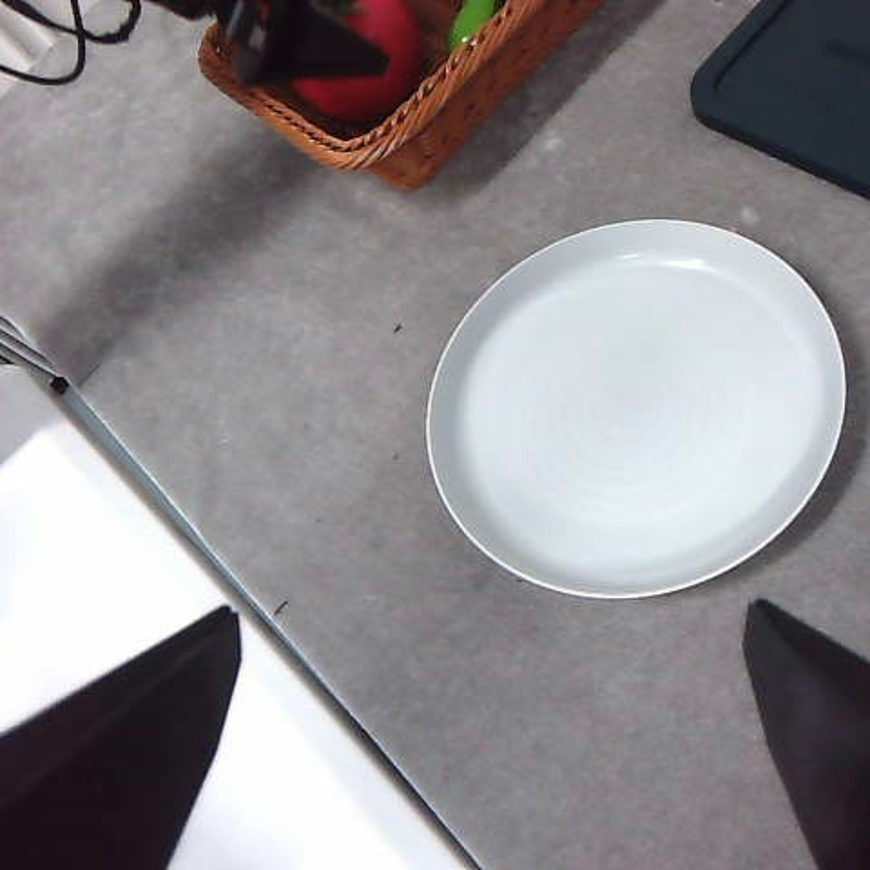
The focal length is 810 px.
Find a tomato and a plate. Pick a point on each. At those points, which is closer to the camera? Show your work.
Tomato: pixel (347, 98), depth ~ 45.9 cm
Plate: pixel (637, 406), depth ~ 37.5 cm
Comparison: 37.5 < 45.9
Closer to the camera: plate
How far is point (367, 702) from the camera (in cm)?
36.5
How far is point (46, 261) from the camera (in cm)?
57.8
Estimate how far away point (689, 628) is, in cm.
33.1
